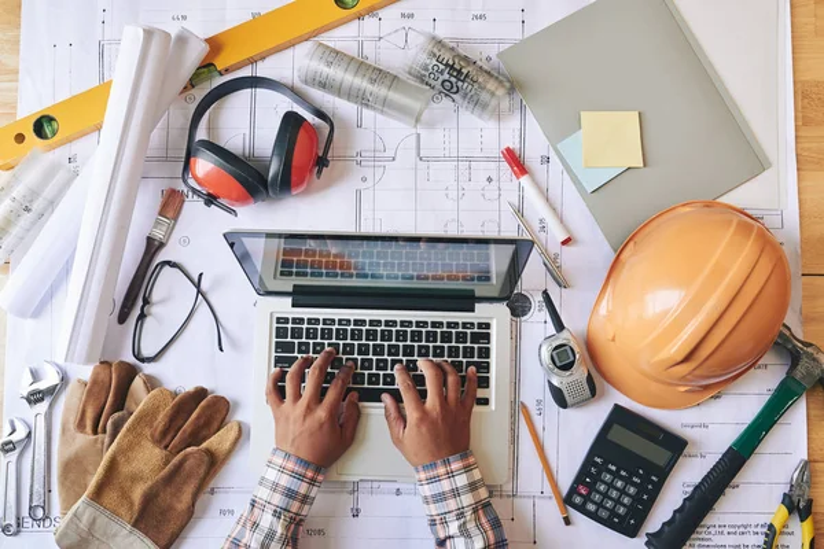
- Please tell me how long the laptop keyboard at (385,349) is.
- about 0.27 m
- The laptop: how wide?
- about 0.31 m
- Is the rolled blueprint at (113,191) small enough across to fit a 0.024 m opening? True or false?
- false
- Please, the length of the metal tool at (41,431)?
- about 0.20 m
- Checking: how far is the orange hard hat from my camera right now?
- about 1.12 m
